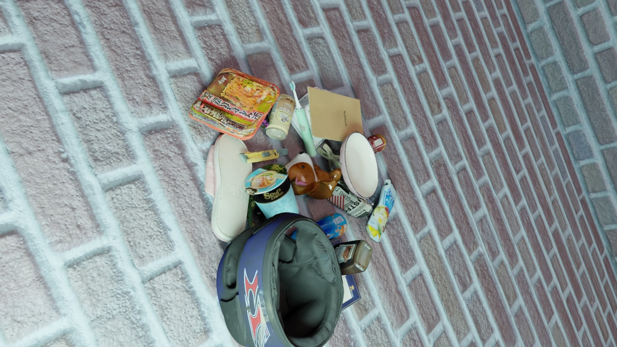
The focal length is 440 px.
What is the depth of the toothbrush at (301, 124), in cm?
120.4
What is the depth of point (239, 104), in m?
1.019
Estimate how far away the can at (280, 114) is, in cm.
118.6
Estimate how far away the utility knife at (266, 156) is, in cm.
113.2
